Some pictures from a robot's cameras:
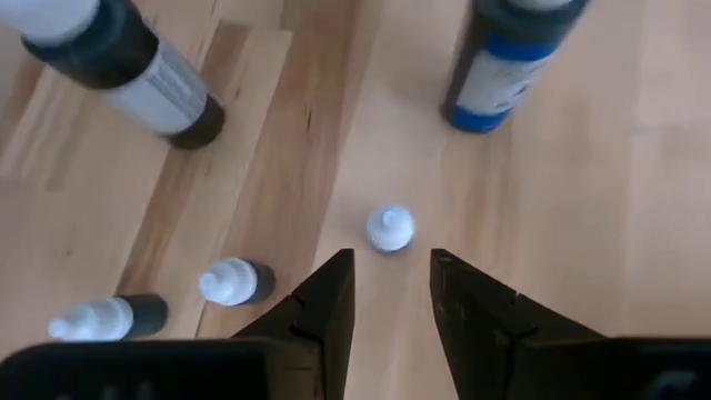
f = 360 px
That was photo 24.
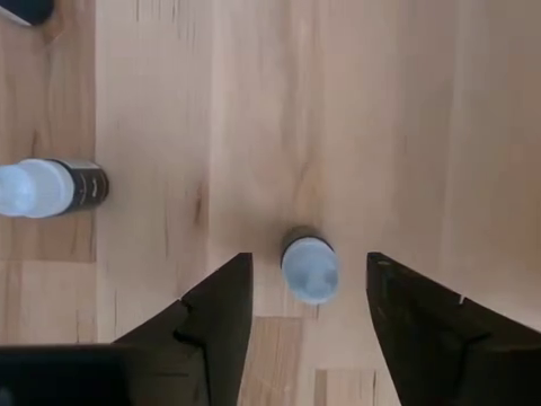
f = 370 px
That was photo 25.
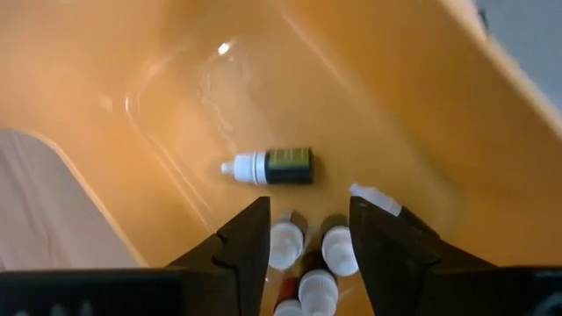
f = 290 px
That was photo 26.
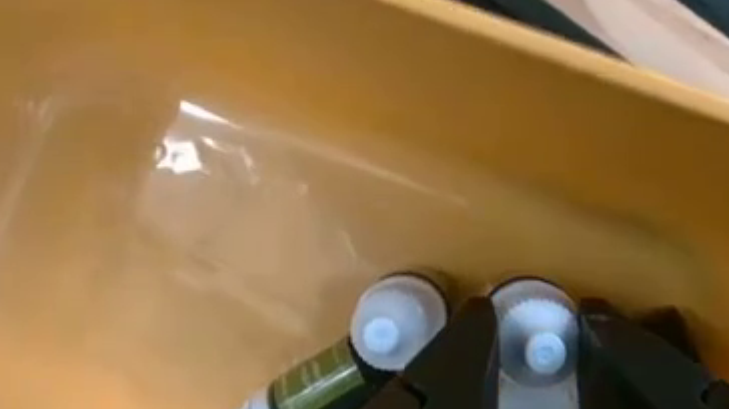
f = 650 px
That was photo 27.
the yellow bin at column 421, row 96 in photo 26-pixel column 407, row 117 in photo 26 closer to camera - The yellow bin at column 421, row 96 in photo 26
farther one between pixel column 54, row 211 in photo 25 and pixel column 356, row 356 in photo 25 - Pixel column 356, row 356 in photo 25
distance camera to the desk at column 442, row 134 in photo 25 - 0.136 m
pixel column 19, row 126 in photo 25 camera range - 0.140 m
